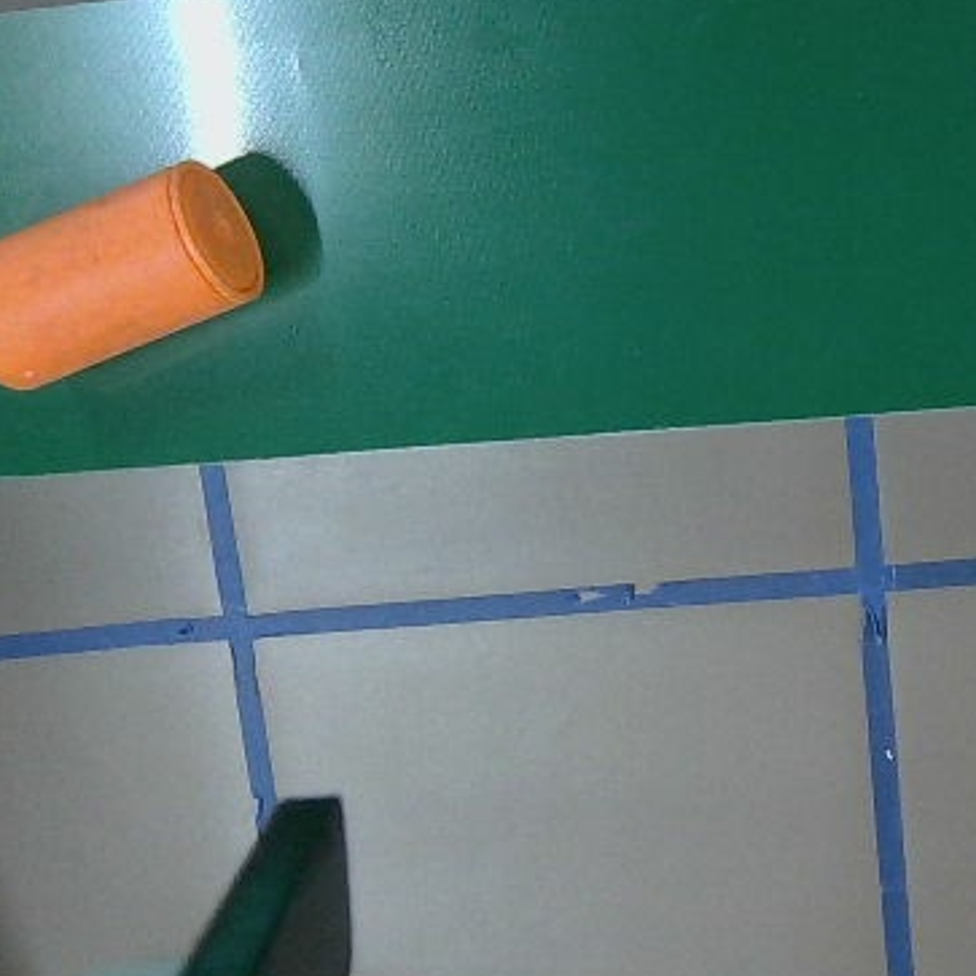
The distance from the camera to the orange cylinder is 37.1cm.
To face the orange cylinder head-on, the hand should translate 15.3cm to the left and 6.6cm up.
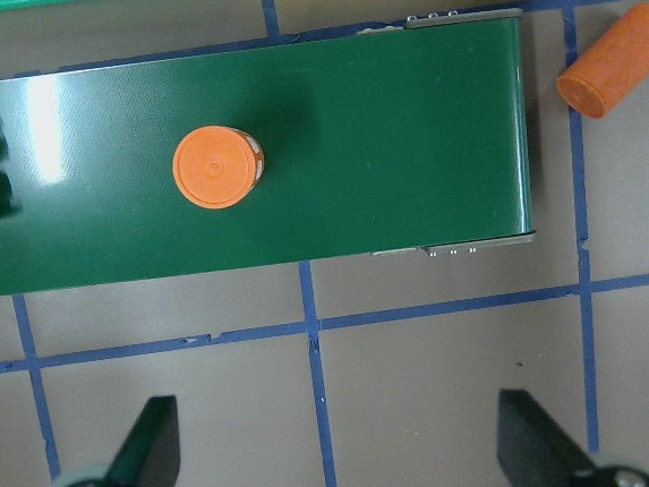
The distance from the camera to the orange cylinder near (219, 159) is 29.7cm.
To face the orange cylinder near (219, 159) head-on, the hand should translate 5.5cm to the left and 7.4cm up.
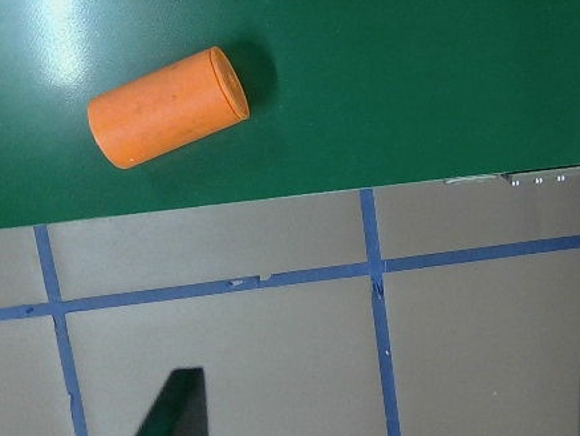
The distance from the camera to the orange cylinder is 35.5cm.
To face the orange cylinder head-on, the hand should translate 10.0cm to the left and 6.8cm up.
